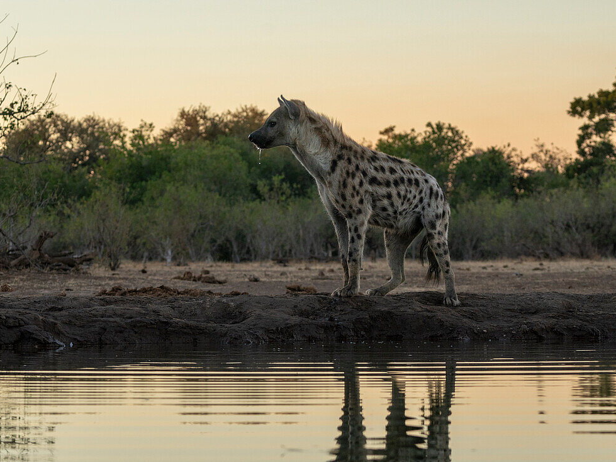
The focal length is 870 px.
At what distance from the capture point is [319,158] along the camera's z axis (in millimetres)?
10207

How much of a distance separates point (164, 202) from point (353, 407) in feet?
99.2

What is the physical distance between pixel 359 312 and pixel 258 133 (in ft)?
7.84

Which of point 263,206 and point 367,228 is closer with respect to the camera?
point 367,228

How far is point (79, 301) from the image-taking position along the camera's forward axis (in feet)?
34.1

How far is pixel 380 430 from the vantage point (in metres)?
4.72

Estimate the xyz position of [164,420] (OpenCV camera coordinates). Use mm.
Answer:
(-833, 1102, 5018)

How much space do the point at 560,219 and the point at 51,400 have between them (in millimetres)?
33103

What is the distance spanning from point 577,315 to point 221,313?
4.43 m

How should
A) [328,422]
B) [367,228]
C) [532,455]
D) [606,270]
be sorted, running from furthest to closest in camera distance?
[606,270] → [367,228] → [328,422] → [532,455]

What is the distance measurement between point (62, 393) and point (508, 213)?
1364 inches

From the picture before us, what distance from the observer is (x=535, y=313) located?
10939 mm

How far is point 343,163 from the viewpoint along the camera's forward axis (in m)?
10.2

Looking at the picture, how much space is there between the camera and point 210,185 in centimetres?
4533

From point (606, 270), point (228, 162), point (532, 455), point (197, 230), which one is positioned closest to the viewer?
point (532, 455)

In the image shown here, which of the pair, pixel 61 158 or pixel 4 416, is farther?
pixel 61 158

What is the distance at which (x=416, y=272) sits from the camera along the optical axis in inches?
1006

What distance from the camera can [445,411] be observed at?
5386mm

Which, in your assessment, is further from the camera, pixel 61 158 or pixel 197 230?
pixel 61 158

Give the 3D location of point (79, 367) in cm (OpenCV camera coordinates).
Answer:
(-203, 121, 766)

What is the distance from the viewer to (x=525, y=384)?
6712mm

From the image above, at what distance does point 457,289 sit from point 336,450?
14.8 m

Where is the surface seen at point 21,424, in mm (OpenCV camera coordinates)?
(-1635, 1105, 4923)
